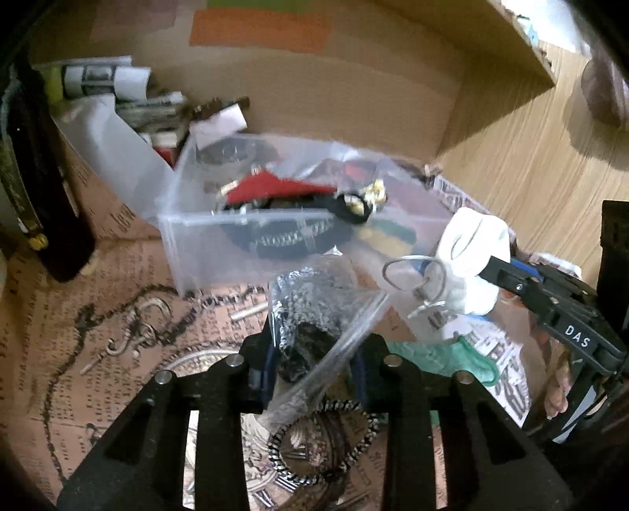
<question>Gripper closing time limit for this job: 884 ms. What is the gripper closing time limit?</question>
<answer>884 ms</answer>
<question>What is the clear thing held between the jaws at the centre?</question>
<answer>It is a small clear plastic bag with something dark inside.</answer>
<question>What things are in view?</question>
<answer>In view are a clear plastic bin with assorted items, a small plastic bag, a beaded ring, a green cloth item, printed brown paper, rolled papers and black gripper parts.</answer>
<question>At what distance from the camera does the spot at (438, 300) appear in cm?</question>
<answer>17</answer>
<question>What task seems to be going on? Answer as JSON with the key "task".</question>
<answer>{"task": "handling a small clear plastic bag near a bin of assorted items"}</answer>
